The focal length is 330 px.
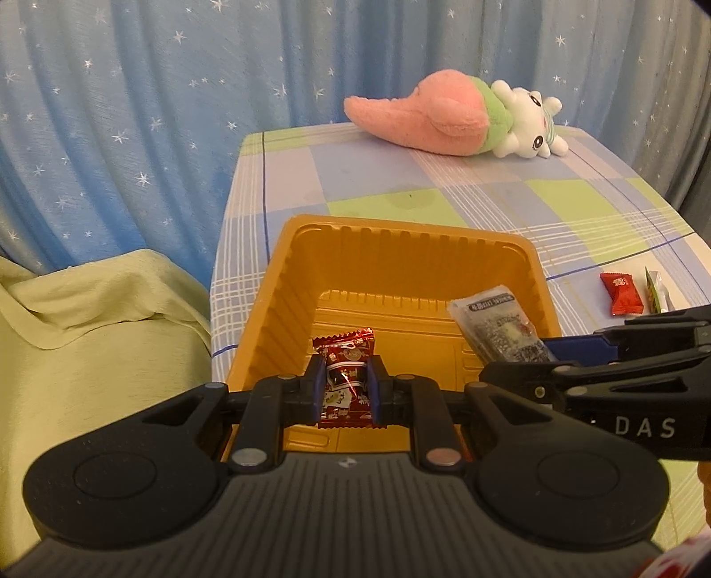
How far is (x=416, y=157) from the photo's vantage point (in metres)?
0.474

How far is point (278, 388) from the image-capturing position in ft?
0.309

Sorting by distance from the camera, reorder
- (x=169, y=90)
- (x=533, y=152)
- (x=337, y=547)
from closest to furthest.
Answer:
1. (x=337, y=547)
2. (x=533, y=152)
3. (x=169, y=90)

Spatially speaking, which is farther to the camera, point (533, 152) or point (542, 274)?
point (533, 152)

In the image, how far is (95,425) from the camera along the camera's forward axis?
0.507 meters

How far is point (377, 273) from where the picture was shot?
0.289 meters

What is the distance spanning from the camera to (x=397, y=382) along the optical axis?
0.344 ft

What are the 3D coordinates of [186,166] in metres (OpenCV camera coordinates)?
(-0.350, -0.253, 0.634)

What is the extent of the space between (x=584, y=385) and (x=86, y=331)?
3.153 ft

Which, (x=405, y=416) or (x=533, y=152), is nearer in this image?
(x=405, y=416)

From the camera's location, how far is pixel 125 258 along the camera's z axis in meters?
0.613

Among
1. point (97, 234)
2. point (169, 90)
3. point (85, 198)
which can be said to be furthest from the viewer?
point (97, 234)

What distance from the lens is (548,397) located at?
11.0 cm

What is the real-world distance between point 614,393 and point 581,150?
69.5cm

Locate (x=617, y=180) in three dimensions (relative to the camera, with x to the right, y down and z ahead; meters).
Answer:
(0.522, -0.195, 0.458)

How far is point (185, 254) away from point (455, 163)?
67.2 cm

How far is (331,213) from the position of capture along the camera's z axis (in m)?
0.382

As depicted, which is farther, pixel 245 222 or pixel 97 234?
pixel 97 234

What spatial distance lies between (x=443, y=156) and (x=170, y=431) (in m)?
0.511

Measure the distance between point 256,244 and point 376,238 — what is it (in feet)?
0.483

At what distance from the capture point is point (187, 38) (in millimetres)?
426

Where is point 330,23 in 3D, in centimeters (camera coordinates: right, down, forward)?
(-3.0, -47.1, 47.0)

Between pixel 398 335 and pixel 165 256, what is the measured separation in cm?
63.6
